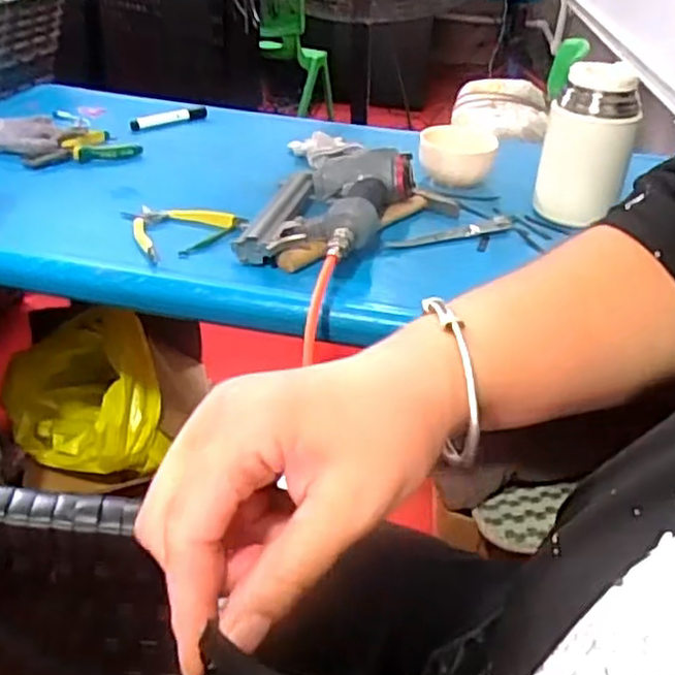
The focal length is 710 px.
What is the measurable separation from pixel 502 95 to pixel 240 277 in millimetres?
1562

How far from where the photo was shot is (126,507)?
0.978 feet

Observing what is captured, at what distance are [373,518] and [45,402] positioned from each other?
0.956m

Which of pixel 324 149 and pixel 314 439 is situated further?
pixel 324 149

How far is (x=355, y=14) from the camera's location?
1336 millimetres

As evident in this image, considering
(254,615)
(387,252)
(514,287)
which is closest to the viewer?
(254,615)

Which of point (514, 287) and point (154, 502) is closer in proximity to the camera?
point (154, 502)

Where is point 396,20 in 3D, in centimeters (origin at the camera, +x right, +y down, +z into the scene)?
(11.0, -59.1, 127.8)

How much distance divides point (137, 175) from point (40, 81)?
513 millimetres

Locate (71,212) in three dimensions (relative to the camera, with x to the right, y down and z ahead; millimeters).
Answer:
(-311, -148, 827)

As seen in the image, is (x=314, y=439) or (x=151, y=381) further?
(x=151, y=381)

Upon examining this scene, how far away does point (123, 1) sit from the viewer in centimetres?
175.2

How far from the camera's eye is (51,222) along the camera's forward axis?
0.806m

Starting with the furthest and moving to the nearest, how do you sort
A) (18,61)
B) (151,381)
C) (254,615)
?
(18,61) → (151,381) → (254,615)

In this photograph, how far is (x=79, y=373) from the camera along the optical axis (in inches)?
43.46

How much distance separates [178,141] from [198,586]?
0.924m

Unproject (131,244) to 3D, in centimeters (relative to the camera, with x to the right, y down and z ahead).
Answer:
(-22.1, -10.1, 76.0)

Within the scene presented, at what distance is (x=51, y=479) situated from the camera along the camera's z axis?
98.7cm

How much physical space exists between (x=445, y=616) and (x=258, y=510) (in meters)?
0.172

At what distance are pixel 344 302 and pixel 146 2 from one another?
137.9cm

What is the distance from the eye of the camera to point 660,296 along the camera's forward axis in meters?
0.308

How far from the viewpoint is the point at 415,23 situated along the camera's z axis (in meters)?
1.287

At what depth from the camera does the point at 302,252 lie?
2.401 ft
